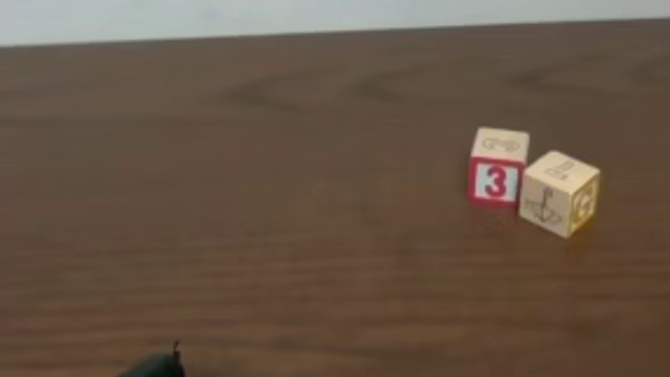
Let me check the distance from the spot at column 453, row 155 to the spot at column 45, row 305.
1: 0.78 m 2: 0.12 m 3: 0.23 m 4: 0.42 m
3
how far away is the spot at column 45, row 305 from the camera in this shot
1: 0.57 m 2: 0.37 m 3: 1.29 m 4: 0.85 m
2
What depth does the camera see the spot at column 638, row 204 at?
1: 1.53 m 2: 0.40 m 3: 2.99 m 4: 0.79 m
2
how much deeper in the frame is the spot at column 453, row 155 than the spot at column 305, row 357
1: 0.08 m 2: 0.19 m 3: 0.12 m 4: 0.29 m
3
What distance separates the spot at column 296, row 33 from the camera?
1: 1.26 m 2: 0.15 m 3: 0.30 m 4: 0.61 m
4
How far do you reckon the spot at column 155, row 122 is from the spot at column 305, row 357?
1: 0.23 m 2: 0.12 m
1
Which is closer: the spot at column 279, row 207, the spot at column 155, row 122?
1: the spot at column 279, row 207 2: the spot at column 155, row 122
1
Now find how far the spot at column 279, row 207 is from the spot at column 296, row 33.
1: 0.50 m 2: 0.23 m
2
